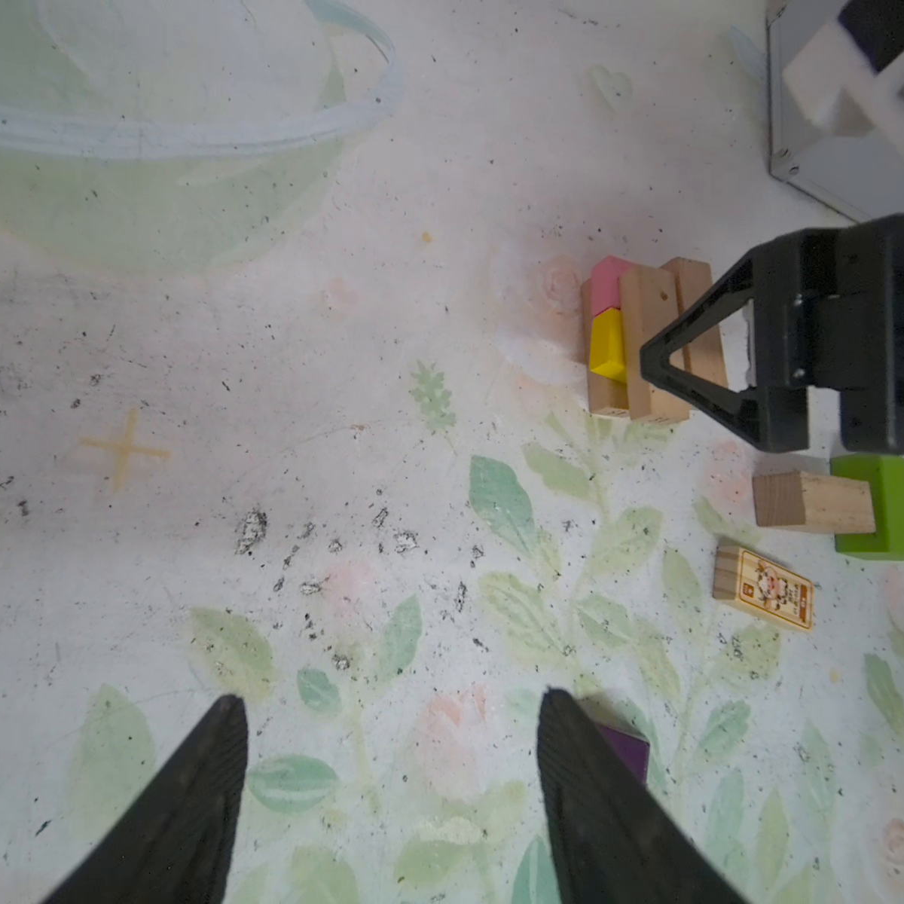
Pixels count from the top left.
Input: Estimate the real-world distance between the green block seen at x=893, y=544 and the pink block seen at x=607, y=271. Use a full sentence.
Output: The segment joining the green block seen at x=893, y=544 and the pink block seen at x=607, y=271 has a length of 23.8 cm.
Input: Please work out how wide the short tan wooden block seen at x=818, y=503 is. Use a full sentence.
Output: The real-world width of the short tan wooden block seen at x=818, y=503 is close to 3.2 cm.
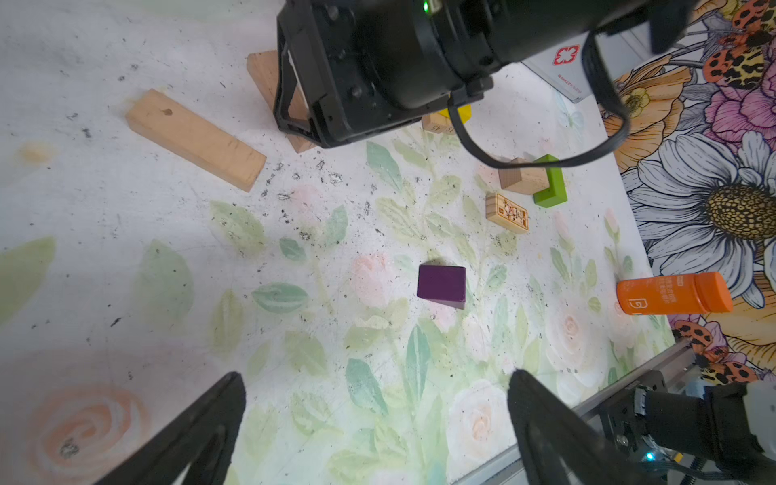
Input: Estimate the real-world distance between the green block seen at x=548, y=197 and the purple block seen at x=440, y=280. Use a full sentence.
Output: The segment joining the green block seen at x=548, y=197 and the purple block seen at x=440, y=280 has a length of 23.0 cm.
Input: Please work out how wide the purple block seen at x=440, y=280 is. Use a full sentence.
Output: The real-world width of the purple block seen at x=440, y=280 is close to 4.1 cm.
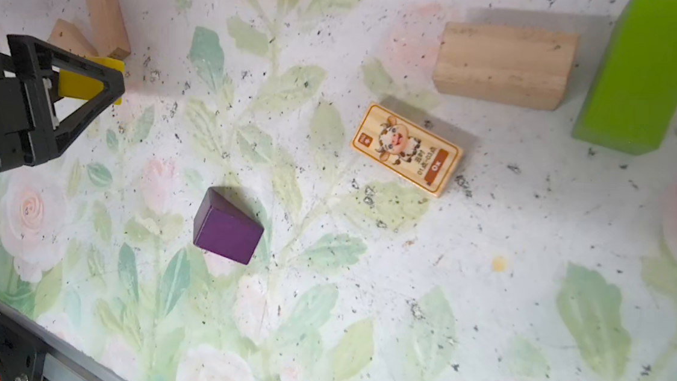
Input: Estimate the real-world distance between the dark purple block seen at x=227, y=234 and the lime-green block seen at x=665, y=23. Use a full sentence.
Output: The segment joining the dark purple block seen at x=227, y=234 and the lime-green block seen at x=665, y=23 has a length of 24.9 cm.
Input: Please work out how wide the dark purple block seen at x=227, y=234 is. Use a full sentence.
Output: The real-world width of the dark purple block seen at x=227, y=234 is close to 3.3 cm.
